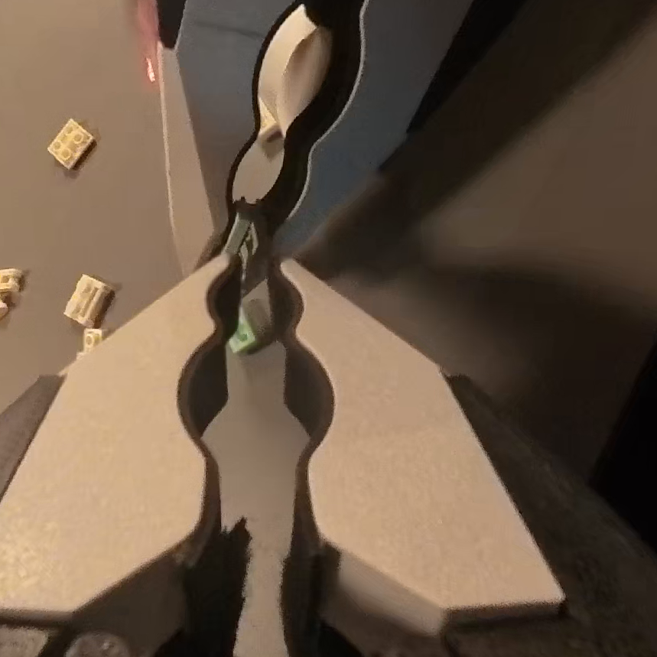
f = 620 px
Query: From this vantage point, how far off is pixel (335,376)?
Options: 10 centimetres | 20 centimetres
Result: 10 centimetres
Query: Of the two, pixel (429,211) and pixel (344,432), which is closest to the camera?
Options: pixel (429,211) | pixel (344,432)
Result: pixel (344,432)
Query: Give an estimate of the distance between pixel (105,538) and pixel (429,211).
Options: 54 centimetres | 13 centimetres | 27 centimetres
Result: 13 centimetres
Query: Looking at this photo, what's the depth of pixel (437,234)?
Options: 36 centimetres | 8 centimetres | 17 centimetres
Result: 17 centimetres
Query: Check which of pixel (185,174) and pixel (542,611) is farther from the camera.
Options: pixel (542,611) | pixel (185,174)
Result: pixel (185,174)
